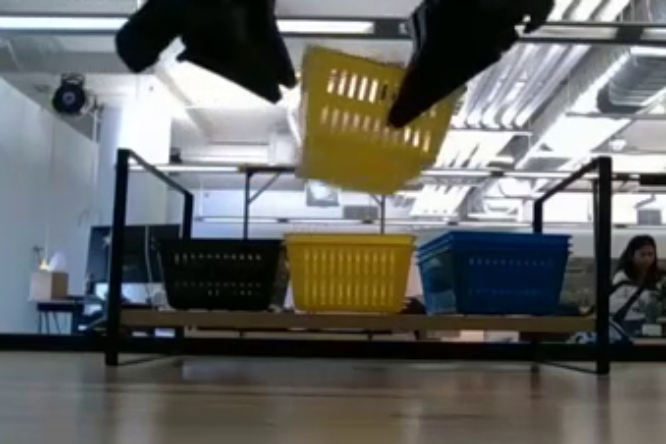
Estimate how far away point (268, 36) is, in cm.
49.7
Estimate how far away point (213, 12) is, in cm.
43.6
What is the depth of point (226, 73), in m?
0.48
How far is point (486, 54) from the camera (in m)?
0.40
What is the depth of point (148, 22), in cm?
39.8
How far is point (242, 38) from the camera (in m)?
0.46
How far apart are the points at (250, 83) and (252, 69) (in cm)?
1.3
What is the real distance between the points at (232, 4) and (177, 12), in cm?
11.2
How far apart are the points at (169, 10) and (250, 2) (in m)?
0.11
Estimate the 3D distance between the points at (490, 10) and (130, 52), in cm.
22.8
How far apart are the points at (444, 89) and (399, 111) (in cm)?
3.3
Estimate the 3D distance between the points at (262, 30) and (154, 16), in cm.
11.8
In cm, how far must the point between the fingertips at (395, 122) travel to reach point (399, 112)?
0.9
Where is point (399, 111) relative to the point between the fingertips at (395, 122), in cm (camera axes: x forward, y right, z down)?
-0.7, 0.2, -0.6
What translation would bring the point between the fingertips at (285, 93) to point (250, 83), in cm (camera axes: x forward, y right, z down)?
-2.0, -2.4, -0.2
